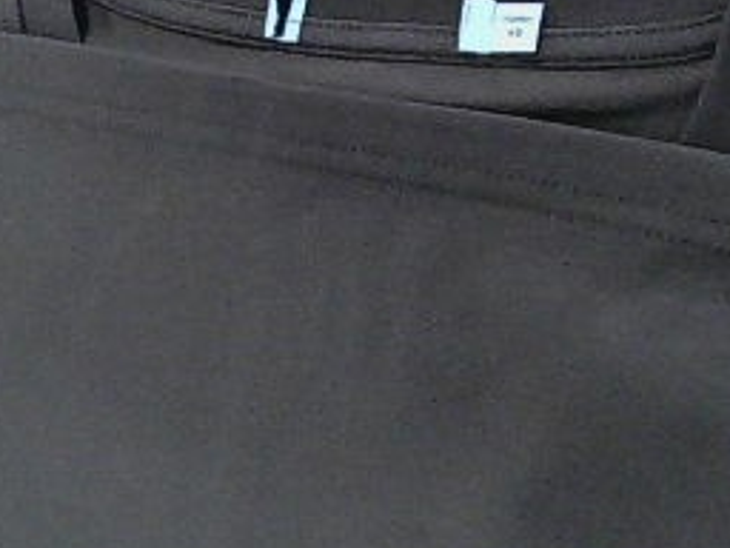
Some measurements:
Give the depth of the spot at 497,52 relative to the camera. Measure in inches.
11.9 in

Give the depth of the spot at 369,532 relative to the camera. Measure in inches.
12.7 in

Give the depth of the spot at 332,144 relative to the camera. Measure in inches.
12.4 in

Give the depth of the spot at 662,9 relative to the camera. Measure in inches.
11.4 in

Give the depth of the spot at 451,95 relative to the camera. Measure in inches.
12.1 in

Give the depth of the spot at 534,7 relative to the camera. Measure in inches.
11.8 in

